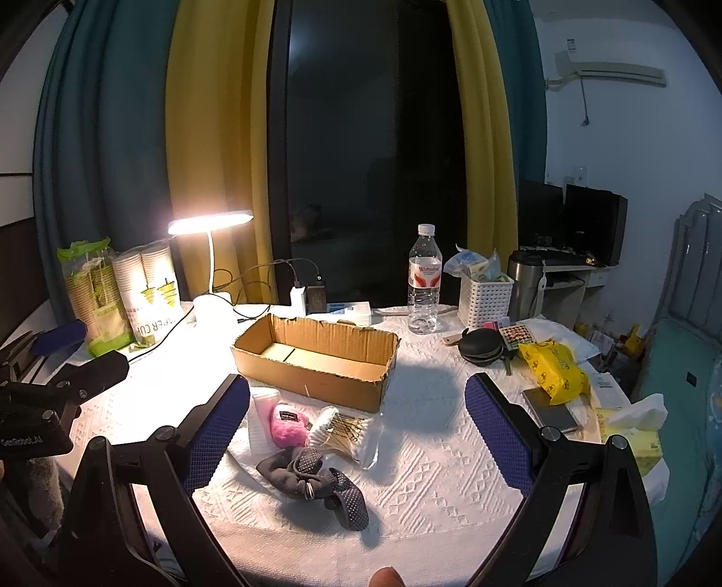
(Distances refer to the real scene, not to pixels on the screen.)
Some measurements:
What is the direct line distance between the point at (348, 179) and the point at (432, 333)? 64.5 cm
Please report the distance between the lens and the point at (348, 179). 94.0 cm
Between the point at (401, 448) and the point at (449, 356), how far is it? 23.0 cm
